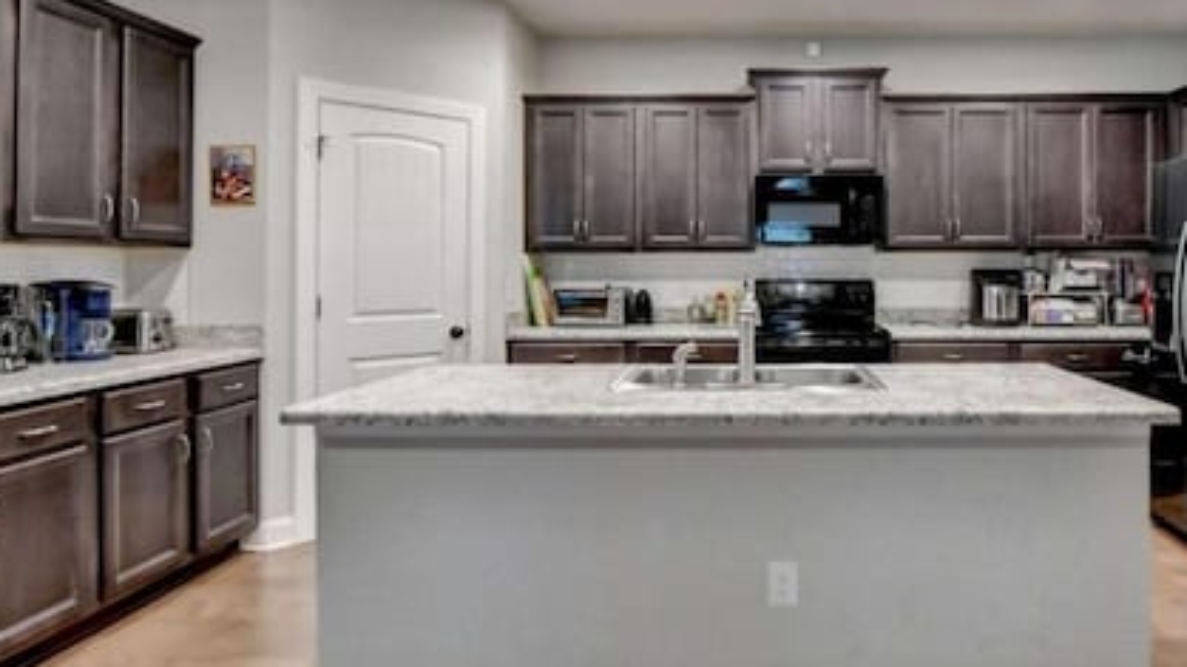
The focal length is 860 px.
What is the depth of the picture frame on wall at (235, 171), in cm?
387.1
